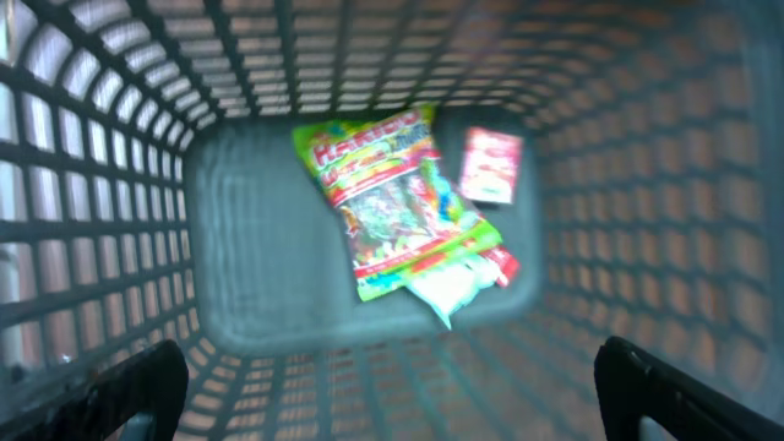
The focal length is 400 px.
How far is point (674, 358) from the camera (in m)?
0.285
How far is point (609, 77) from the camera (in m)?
0.318
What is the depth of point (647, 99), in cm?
29.5
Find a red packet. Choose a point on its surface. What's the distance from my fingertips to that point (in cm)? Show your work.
Where the fingertips would meet: pixel (389, 361), depth ~ 9.5 cm
Red packet: pixel (494, 148), depth ~ 41.2 cm
Forward = object depth - fingertip depth = 41.2 - 9.5 = 31.7 cm
Right of the fingertips ~ 10.5 cm
Down from the fingertips ~ -10.9 cm
Straight-line distance = sqrt(forward**2 + right**2 + down**2) = sqrt(31.7**2 + 10.5**2 + (-10.9)**2) = 35.1 cm
